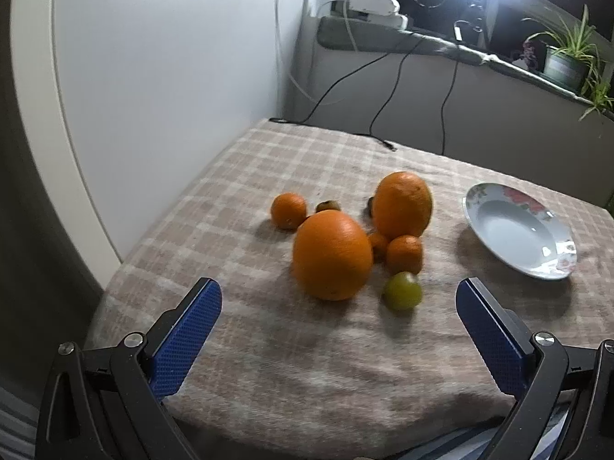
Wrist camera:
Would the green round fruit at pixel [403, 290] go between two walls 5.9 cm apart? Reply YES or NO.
YES
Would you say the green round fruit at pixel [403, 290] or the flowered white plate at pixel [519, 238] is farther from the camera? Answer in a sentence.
Comparing how far the green round fruit at pixel [403, 290] and the flowered white plate at pixel [519, 238] are from the camera, the farther is the flowered white plate.
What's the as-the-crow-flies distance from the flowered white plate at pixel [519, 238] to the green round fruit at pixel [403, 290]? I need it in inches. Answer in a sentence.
The actual distance between the flowered white plate at pixel [519, 238] and the green round fruit at pixel [403, 290] is close to 8.3 in.
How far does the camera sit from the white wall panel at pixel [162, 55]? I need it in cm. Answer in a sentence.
The estimated depth of the white wall panel at pixel [162, 55] from the camera is 22.0 cm.
